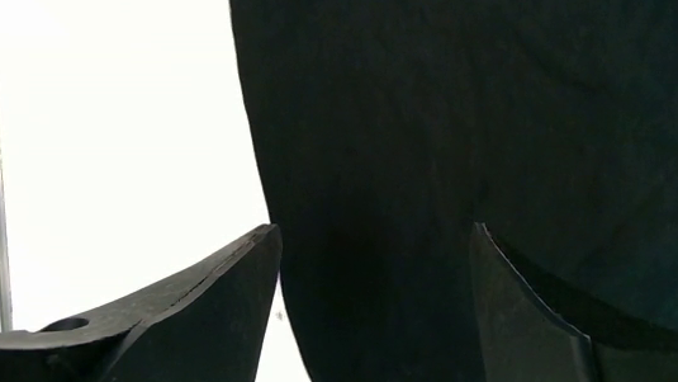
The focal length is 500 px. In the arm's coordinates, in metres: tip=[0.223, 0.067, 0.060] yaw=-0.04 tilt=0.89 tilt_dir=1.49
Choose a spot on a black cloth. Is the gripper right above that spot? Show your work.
Black cloth: pixel (544, 55)
Where the gripper would land: (372, 225)
Gap right in the image ~ 0.067 m
Gap up in the image ~ 0.068 m
Image right, in the arm's axes = (cos(yaw), sin(yaw)) = (cos(-0.04), sin(-0.04)) = (0.999, -0.040)
Image up, in the arm's axes = (-sin(yaw), cos(yaw)) = (0.040, 0.999)
Move = gap right * image right + gap up * image up = 0.067 * (0.999, -0.040) + 0.068 * (0.040, 0.999) = (0.070, 0.065) m
Target = tip + move = (0.223, 0.067) + (0.070, 0.065) = (0.293, 0.132) m
Length of the move = sqrt(0.070**2 + 0.065**2) = 0.096 m
Lined up (within 0.02 m)? 0.096 >= 0.02, so no
